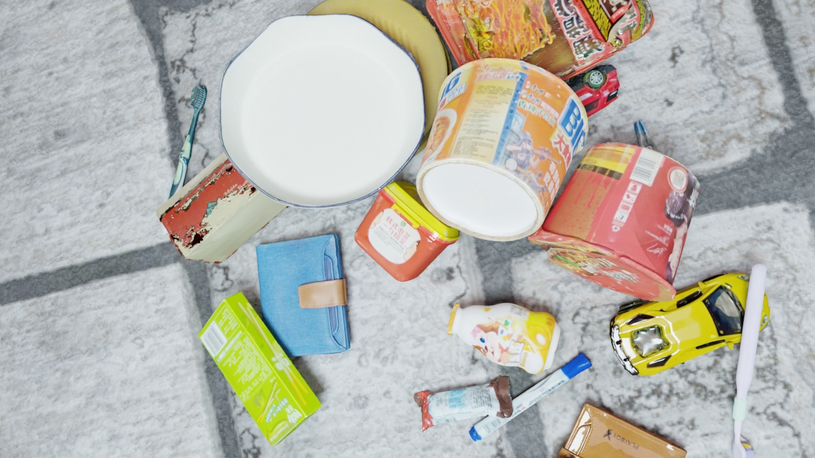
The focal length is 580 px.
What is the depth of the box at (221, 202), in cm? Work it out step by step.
Endpoints: (176, 248), (251, 183)
Actual span ~ 11.1 cm
Span in pixels = sqrt((251 - 176)**2 + (248 - 183)**2) = 99 px
Distance = focal length * actual span / span in pixels = 580 * 11.1 / 99 = 65.0 cm
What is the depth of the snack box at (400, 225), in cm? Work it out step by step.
Endpoints: (375, 198), (435, 258)
Actual span ~ 9.0 cm
Span in pixels = sqrt((435 - 375)**2 + (258 - 198)**2) = 85 px
Distance = focal length * actual span / span in pixels = 580 * 9.0 / 85 = 61.4 cm
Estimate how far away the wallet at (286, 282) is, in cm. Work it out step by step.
Endpoints: (296, 239), (308, 355)
Actual span ~ 13.1 cm
Span in pixels = sqrt((308 - 296)**2 + (355 - 239)**2) = 117 px
Distance = focal length * actual span / span in pixels = 580 * 13.1 / 117 = 64.9 cm
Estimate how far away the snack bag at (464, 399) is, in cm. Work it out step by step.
Endpoints: (416, 403), (509, 388)
Actual span ~ 9.9 cm
Span in pixels = sqrt((509 - 416)**2 + (403 - 388)**2) = 94 px
Distance = focal length * actual span / span in pixels = 580 * 9.9 / 94 = 61.1 cm
